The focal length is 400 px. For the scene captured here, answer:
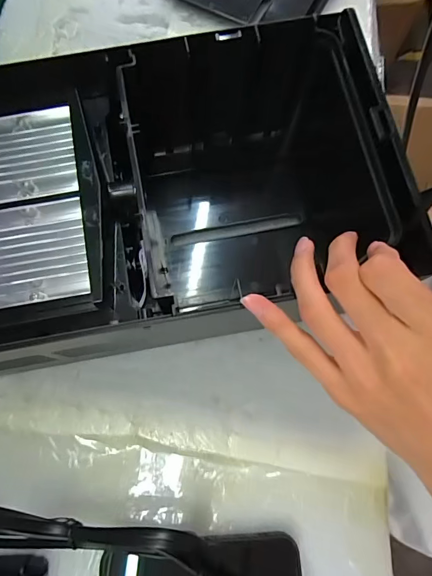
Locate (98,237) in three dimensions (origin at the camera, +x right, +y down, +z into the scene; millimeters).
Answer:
(-73, -30, 238)

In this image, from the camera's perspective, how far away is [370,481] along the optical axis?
1.061 feet

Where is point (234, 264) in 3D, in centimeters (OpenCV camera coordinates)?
(1.6, -2.1, 36.9)

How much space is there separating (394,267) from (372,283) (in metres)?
0.01

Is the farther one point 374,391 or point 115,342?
point 115,342

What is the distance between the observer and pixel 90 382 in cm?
33.2

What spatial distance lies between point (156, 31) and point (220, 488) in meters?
0.48

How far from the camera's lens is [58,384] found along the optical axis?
330 mm

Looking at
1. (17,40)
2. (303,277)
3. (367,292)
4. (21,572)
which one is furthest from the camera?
(17,40)

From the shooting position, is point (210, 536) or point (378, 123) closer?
point (378, 123)

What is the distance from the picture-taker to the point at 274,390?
0.34m

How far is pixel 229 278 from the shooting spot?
0.36 metres

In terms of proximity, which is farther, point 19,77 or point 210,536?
point 210,536

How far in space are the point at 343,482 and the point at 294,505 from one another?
43 mm

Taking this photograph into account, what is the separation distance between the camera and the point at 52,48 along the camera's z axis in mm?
434

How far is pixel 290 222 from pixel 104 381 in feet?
0.73

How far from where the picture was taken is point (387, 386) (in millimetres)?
199

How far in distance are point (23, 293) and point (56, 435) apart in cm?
13.4

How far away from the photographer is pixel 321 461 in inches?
12.76

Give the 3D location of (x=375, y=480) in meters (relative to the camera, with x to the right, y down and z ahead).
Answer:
(0.126, 0.154, 0.323)

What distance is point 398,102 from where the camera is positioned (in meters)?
1.01

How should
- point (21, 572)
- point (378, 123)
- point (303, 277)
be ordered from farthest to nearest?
point (21, 572)
point (378, 123)
point (303, 277)

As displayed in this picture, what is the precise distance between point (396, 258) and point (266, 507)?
23.2 cm
